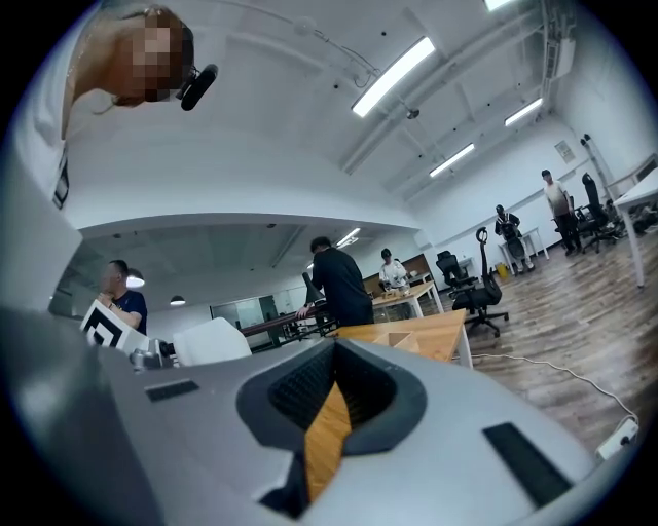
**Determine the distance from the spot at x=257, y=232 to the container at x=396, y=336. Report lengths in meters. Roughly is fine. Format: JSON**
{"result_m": 4.9}

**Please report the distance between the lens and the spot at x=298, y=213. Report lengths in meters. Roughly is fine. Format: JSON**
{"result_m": 2.0}

